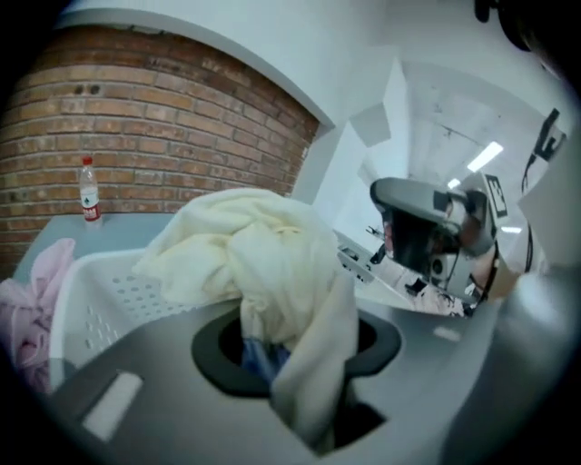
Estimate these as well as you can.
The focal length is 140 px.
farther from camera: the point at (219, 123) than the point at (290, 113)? no
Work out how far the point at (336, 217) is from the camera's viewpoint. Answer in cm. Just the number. 113.5
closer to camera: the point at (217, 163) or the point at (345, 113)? point at (217, 163)
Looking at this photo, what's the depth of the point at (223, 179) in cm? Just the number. 57.9
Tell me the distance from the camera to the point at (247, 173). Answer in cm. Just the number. 64.6
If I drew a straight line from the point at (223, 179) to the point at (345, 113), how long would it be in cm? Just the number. 76.2
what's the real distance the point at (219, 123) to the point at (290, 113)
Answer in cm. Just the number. 37.7
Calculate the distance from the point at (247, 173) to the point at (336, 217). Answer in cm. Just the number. 79.9
